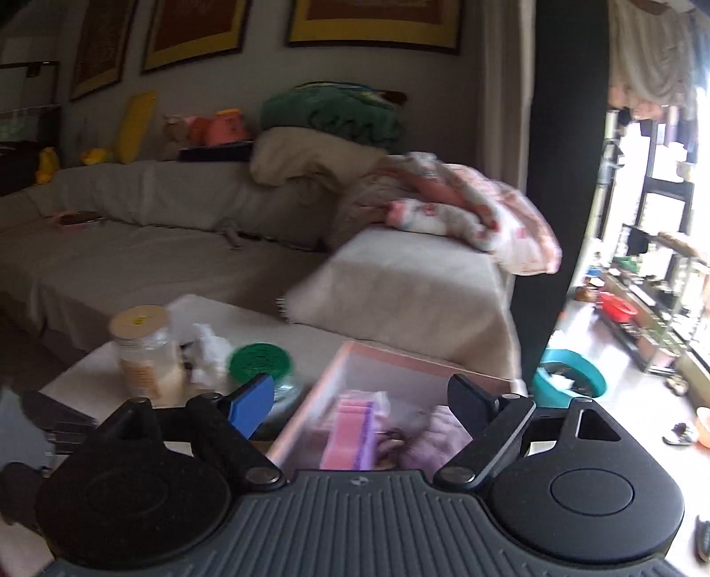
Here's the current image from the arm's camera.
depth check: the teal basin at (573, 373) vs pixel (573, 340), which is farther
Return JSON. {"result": "pixel (573, 340)"}
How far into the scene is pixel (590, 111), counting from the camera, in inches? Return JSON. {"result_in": 27.4}
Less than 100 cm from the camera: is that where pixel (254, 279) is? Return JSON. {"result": true}
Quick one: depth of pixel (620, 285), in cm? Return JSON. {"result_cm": 229.8}
